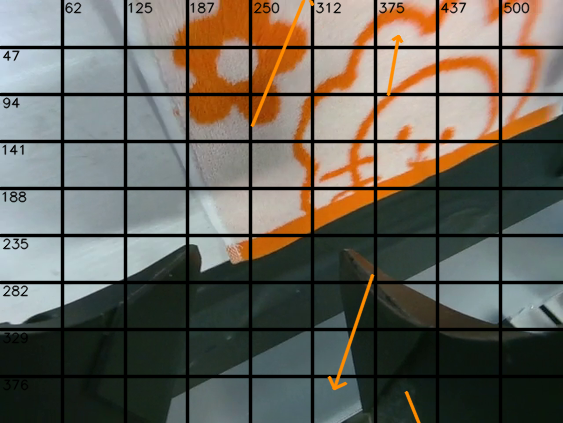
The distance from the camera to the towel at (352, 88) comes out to 6 inches.
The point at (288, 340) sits 12 inches from the camera.
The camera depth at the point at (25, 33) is 4 inches.
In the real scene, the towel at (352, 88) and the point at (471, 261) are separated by 11 inches, point to point.
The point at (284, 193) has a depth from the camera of 7 inches.
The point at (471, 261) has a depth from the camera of 14 inches.
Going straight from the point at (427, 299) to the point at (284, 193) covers 4 inches.
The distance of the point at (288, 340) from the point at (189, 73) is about 10 inches.
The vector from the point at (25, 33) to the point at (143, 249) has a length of 4 inches.
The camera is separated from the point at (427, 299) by 4 inches.
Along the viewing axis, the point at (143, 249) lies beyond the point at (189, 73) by 2 inches.
